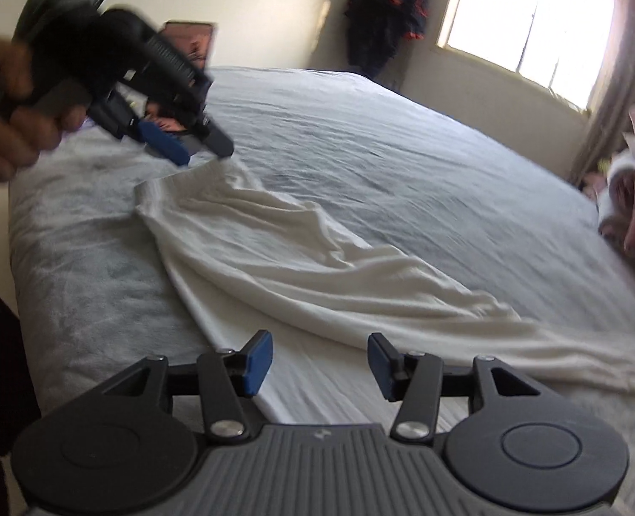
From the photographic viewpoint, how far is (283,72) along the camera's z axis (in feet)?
4.086

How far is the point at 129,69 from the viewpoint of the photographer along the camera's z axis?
0.127m

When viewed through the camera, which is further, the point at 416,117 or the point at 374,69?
the point at 374,69

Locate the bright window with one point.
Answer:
[531, 26]

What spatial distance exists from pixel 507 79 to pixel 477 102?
13.66 inches

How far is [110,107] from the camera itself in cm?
17.7

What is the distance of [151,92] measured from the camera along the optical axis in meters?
0.149

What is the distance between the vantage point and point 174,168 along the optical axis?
1.149 ft

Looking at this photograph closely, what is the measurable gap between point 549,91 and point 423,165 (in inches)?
89.20

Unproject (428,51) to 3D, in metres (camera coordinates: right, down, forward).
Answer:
(0.952, -1.781, 2.176)

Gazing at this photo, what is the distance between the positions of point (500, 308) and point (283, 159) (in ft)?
1.097

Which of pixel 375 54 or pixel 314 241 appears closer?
pixel 314 241

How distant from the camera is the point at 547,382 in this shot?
207 millimetres

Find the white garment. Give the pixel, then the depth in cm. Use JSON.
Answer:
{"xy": [301, 260], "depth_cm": 25.4}

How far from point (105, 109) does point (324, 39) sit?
2.547 m

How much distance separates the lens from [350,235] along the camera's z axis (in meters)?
0.286

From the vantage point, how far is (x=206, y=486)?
0.038 m

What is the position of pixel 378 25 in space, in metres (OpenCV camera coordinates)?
(0.471, -1.808, 1.943)

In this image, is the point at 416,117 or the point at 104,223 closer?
the point at 104,223
